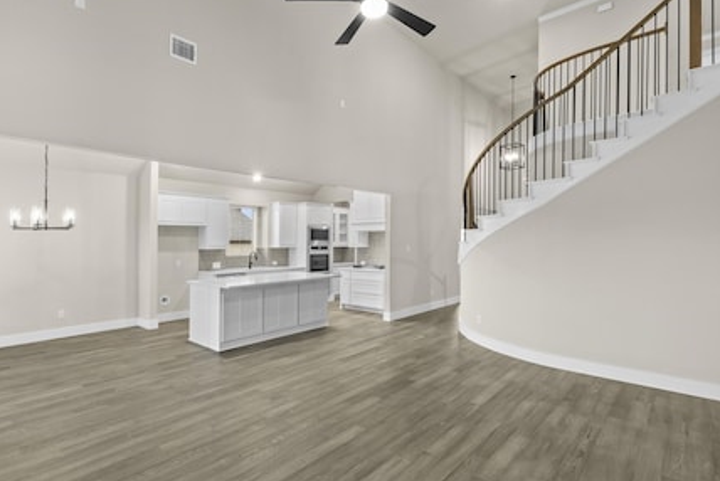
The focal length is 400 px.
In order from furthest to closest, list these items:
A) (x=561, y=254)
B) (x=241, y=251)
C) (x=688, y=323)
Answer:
(x=241, y=251) → (x=561, y=254) → (x=688, y=323)

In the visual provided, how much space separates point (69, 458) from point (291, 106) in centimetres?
465

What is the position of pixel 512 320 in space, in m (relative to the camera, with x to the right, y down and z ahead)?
(1.88, 1.00, 5.07)

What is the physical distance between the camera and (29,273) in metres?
5.44

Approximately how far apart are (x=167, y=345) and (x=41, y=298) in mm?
2028

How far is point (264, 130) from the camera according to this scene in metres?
5.29

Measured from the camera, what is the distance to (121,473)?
7.93ft

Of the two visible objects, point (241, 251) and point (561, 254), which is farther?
point (241, 251)

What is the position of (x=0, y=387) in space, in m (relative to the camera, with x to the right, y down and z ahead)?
(-3.47, 1.42, 3.74)

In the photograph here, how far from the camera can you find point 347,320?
7.23 meters

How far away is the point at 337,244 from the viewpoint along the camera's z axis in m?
9.62

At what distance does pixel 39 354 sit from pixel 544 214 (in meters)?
6.39

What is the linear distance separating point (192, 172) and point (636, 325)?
6.87 metres

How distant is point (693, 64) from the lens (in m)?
3.98

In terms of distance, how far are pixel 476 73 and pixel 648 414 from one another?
790 cm

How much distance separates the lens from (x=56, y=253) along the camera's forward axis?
18.8 ft

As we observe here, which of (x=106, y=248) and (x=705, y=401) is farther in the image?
(x=106, y=248)

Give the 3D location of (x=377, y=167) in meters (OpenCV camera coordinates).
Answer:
(0.29, -1.29, 7.09)

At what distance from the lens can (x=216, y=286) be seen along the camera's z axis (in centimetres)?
502

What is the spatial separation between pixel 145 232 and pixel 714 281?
24.0 ft

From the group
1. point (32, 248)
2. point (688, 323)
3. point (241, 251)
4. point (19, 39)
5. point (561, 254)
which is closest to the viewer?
point (19, 39)

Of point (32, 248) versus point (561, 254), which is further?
point (32, 248)

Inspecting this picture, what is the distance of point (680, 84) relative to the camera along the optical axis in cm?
466
